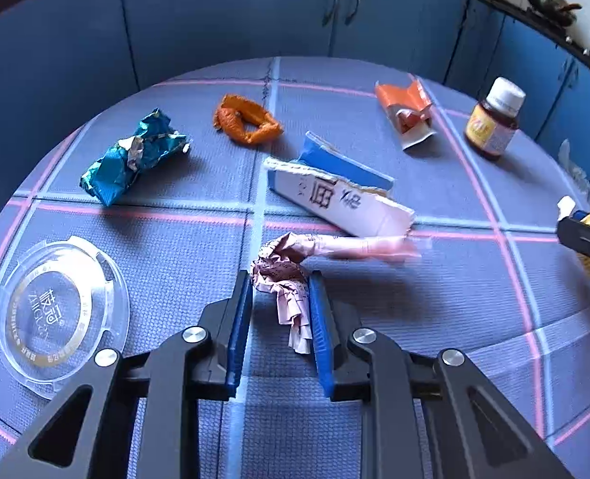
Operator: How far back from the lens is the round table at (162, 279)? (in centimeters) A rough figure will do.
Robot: 13 cm.
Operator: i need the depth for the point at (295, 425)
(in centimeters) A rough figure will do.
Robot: 10 cm.
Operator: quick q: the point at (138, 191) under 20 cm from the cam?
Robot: Yes.
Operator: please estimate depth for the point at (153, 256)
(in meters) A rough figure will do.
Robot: 0.14 m.
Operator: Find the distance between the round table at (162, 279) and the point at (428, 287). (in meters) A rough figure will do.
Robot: 0.13 m.
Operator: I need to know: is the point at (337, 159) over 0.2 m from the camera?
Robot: No.
